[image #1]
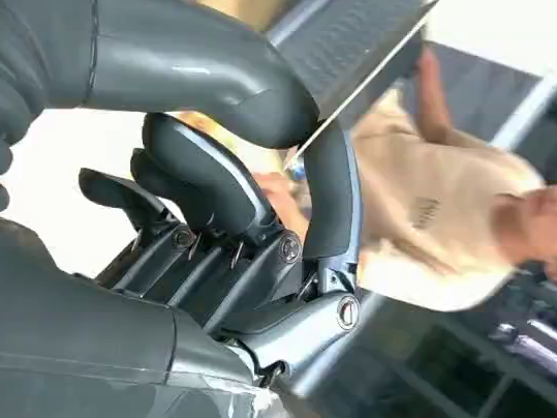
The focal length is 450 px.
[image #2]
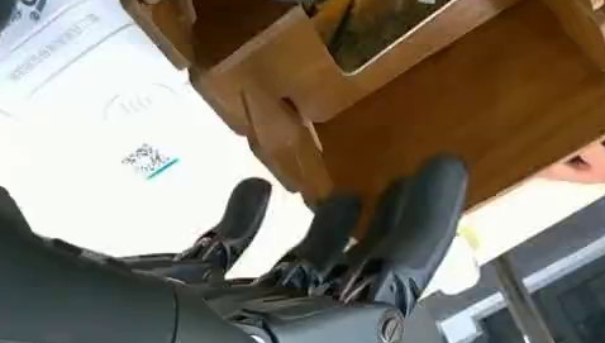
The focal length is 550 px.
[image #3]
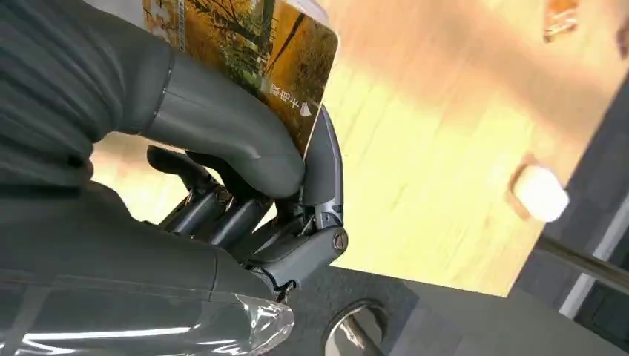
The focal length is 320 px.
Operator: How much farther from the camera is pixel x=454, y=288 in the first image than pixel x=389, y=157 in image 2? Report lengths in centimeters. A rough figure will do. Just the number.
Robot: 66
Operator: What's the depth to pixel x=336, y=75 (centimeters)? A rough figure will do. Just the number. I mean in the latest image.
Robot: 24
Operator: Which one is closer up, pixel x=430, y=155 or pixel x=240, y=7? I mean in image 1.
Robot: pixel x=240, y=7
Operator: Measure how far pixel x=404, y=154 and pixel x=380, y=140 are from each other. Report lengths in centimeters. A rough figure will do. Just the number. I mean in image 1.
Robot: 7
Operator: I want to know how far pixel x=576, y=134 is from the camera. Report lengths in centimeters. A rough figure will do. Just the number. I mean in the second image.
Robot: 17
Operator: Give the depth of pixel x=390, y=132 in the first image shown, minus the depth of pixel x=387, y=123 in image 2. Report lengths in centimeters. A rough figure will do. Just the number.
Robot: 80
